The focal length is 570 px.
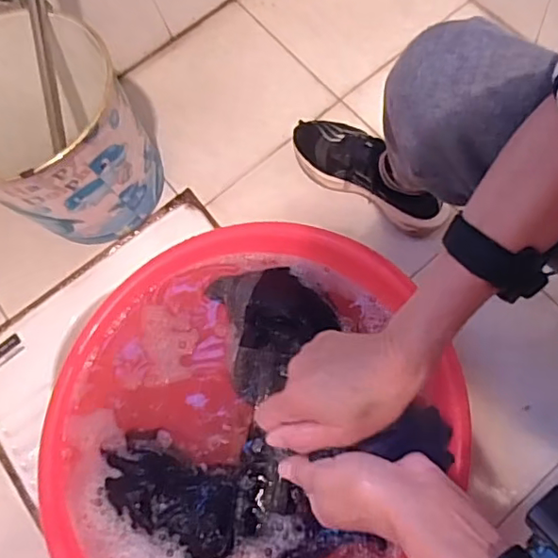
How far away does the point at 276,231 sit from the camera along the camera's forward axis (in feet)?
2.390

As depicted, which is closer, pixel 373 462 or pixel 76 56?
pixel 373 462

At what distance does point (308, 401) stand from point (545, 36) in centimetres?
70.2

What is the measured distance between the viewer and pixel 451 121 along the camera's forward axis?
383 mm

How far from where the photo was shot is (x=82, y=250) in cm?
94.4

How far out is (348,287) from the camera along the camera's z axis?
72.3 cm

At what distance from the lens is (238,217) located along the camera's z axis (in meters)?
0.909

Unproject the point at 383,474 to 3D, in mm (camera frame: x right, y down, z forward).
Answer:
(68, 121, 369)

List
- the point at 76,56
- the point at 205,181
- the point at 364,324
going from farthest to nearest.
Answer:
the point at 205,181, the point at 76,56, the point at 364,324

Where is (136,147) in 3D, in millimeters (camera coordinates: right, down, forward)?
(-194, -187, 822)

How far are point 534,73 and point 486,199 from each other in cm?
9.9

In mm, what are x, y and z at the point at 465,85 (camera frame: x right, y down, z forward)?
(128, -133, 369)

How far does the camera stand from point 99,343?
74.8 cm

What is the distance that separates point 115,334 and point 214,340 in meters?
0.122

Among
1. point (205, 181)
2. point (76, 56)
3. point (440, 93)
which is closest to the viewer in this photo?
point (440, 93)

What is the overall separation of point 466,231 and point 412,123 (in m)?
0.098

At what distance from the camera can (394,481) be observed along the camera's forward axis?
1.191ft

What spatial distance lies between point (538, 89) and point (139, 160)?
0.613 meters

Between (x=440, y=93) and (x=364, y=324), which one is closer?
(x=440, y=93)

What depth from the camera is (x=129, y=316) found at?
753 mm

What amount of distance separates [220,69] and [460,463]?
75.4cm

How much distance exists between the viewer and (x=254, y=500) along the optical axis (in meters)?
0.673

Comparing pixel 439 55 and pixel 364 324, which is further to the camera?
pixel 364 324
